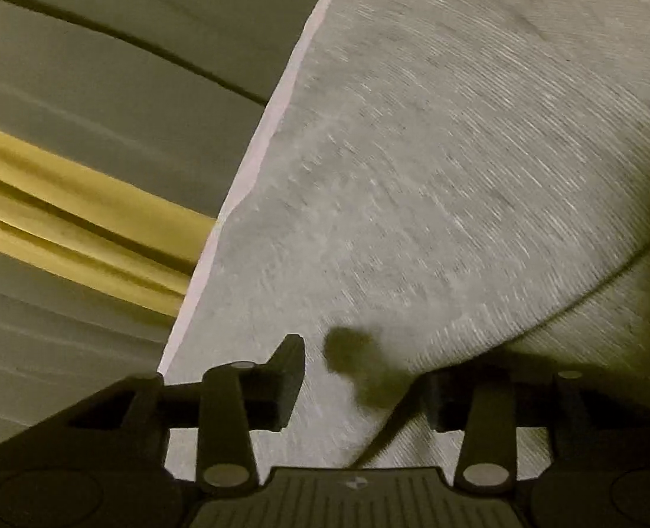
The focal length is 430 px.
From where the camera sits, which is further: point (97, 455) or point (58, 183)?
point (58, 183)

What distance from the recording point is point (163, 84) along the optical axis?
1.001 meters

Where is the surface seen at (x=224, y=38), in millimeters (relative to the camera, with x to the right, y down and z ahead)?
(-269, -575, 1021)

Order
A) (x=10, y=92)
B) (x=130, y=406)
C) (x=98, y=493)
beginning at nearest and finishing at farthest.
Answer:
(x=98, y=493) < (x=130, y=406) < (x=10, y=92)

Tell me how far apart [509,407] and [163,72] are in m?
1.135

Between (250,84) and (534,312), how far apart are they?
3.706 ft

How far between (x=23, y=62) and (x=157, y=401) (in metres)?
1.156

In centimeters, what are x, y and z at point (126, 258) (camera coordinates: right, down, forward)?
(-53.5, -1.1, 111.0)

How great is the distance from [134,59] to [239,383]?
110.7 centimetres

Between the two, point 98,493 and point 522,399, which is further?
point 522,399

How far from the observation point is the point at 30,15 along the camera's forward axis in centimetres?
78.6

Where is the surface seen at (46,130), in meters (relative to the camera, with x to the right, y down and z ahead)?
(-0.705, -0.322, 0.916)

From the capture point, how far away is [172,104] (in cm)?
102.7

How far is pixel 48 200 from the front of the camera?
0.987 m

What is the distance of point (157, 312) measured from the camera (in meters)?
1.209

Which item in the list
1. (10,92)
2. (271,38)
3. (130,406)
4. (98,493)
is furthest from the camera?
(271,38)

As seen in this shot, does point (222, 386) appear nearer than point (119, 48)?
Yes

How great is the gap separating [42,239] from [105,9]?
606mm

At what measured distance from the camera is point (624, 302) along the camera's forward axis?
0.080 metres

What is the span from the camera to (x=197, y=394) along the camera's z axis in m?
0.087

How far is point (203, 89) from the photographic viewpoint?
1044mm

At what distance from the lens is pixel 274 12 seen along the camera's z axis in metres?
1.040

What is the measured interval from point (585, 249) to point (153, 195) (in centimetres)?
114.7
